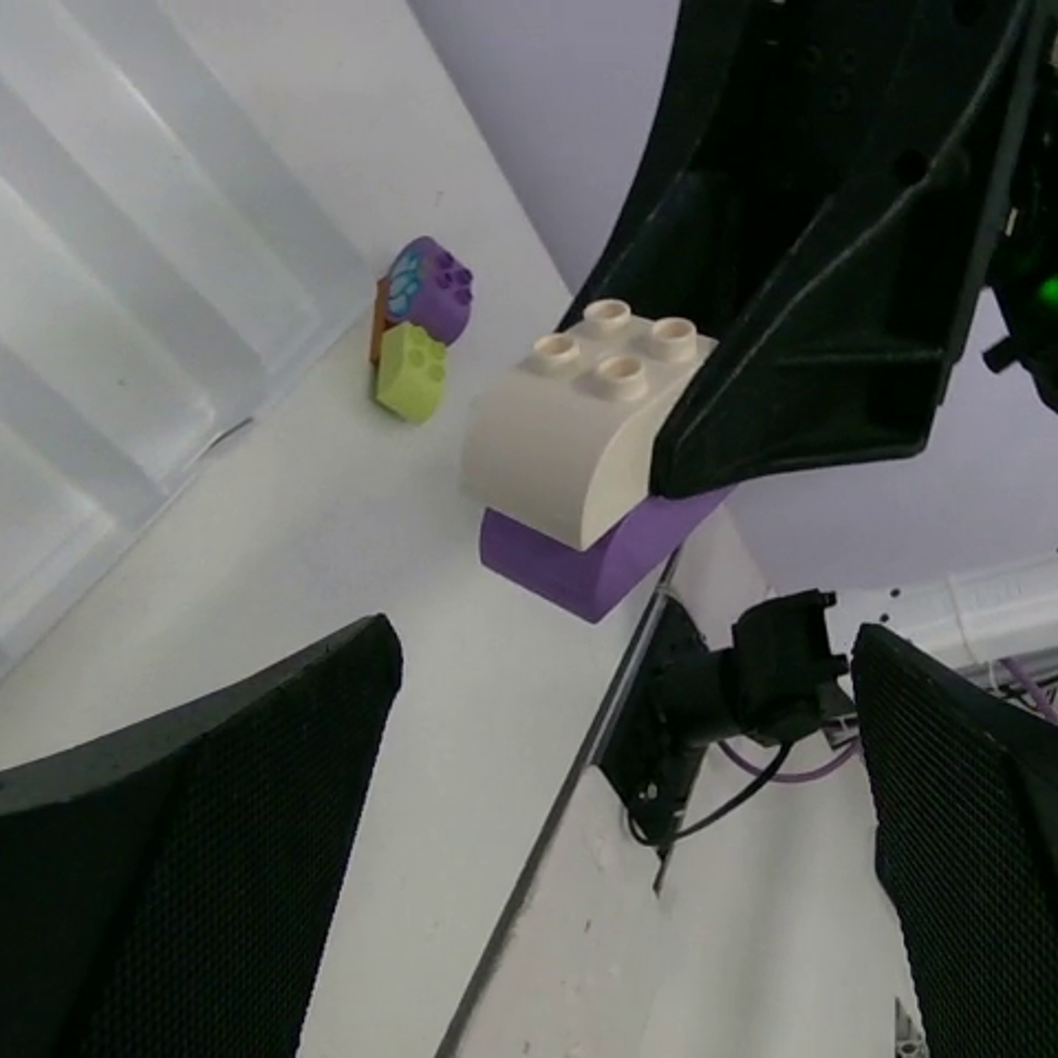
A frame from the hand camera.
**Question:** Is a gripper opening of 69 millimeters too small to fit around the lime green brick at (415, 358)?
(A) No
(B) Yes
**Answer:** (A)

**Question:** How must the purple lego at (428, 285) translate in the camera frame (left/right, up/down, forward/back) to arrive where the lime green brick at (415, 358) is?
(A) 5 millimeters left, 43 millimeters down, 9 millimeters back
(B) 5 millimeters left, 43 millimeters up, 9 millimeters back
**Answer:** (A)

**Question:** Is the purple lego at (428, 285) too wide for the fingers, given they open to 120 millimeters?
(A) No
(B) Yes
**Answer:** (A)

